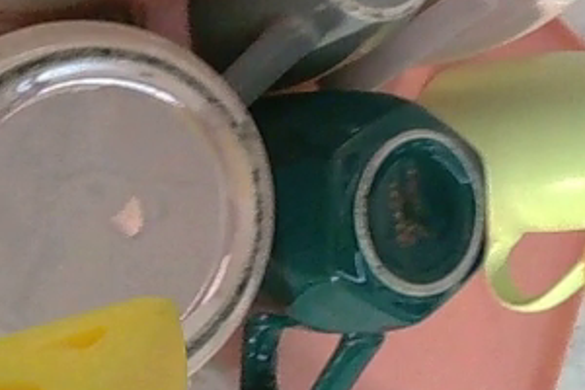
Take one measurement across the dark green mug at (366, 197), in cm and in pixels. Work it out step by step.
Actual span ≈ 9.1 cm
Opposite edges: (360, 376), (371, 93)
Span in pixels = √((371 - 360)² + (376 - 93)²) = 283 px
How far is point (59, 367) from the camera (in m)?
0.073
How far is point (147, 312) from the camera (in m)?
0.085
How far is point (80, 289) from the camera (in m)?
0.156
